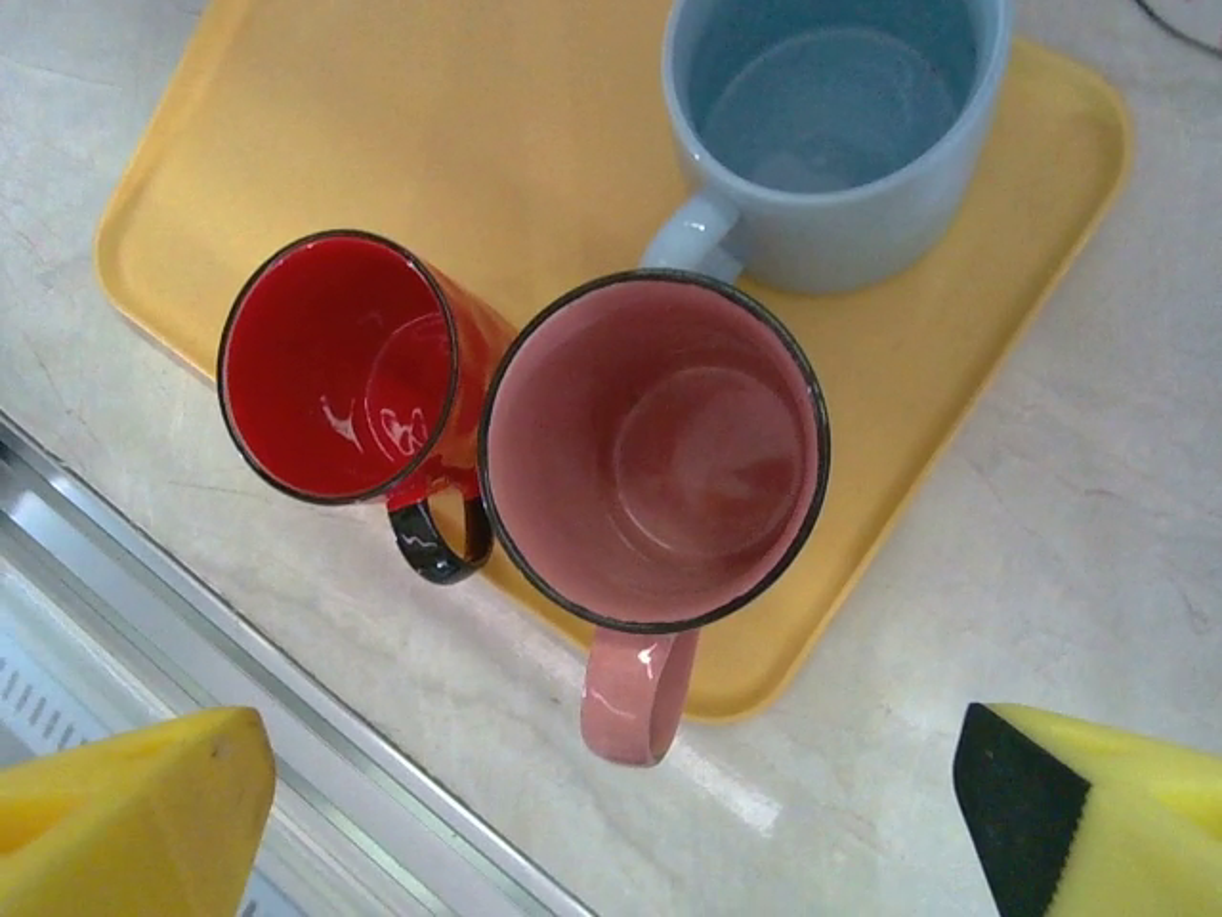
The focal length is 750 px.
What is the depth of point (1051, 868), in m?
0.07
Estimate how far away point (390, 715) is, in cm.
32.8
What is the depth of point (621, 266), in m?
0.30
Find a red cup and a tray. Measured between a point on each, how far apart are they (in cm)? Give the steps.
Red cup: pixel (354, 362), depth ≈ 30.7 cm
Tray: pixel (485, 132), depth ≈ 32.0 cm
Offset across the image ≈ 11.3 cm
Depth offset = 32.0 − 30.7 = 1.3 cm
Distance = √(offset across the image² + depth offset²) = √(11.3² + 1.3²) = 11.4 cm
